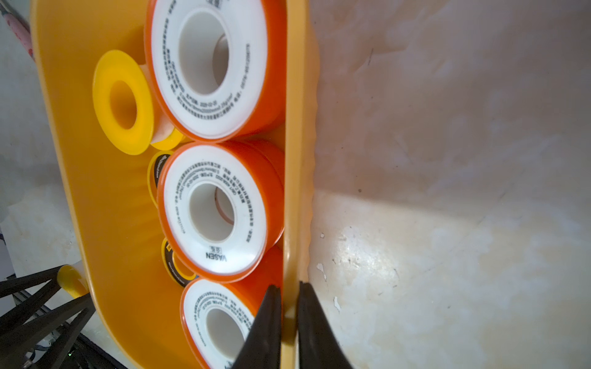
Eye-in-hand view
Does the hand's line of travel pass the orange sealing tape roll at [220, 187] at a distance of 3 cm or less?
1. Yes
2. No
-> 2. No
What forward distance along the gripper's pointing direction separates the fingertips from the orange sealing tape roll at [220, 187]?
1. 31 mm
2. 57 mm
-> 1. 31 mm
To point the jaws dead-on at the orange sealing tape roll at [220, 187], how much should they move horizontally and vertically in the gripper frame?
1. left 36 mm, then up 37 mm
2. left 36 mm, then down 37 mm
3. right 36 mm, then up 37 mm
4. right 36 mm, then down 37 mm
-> 1. left 36 mm, then up 37 mm
